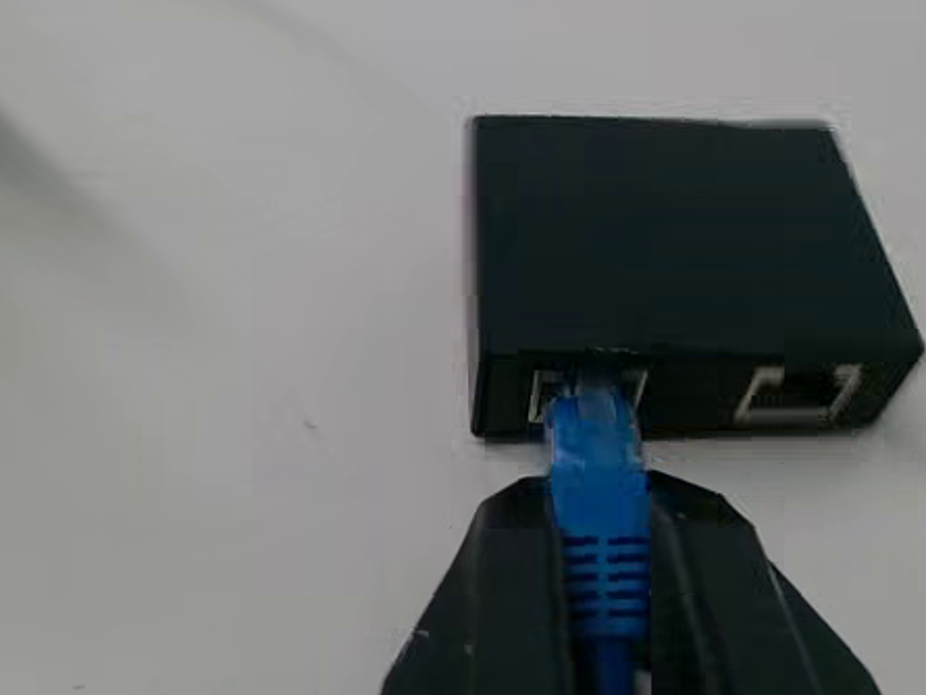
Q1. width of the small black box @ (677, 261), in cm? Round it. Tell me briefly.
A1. The width of the small black box @ (677, 261) is 6 centimetres.

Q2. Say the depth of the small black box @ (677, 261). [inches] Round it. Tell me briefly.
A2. Along the camera's viewing axis, the small black box @ (677, 261) is 4 inches out.

